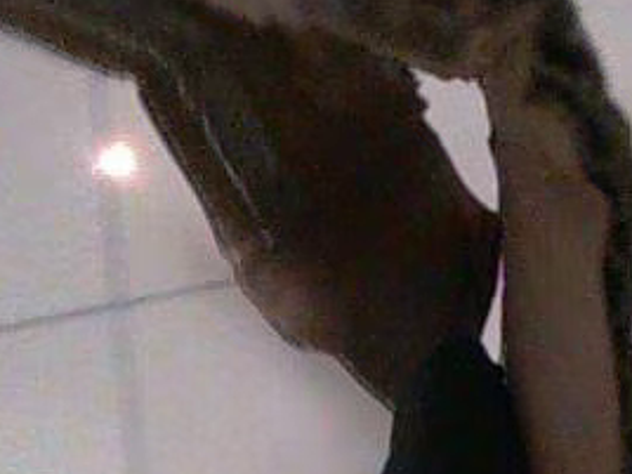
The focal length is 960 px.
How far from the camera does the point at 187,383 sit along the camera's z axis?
2.245ft

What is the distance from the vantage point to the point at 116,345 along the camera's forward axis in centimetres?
70.4

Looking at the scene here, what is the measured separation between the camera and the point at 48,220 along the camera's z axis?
749mm

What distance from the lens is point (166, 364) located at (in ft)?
2.270

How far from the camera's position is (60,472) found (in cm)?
67.5

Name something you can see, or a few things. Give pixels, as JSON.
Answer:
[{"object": "limp brown strip", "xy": [562, 458]}]

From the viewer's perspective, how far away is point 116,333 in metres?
0.707

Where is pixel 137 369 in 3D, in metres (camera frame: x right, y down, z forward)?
(-0.125, 0.095, 0.694)

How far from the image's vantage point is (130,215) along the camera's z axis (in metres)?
0.740

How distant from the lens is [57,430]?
68.7 centimetres
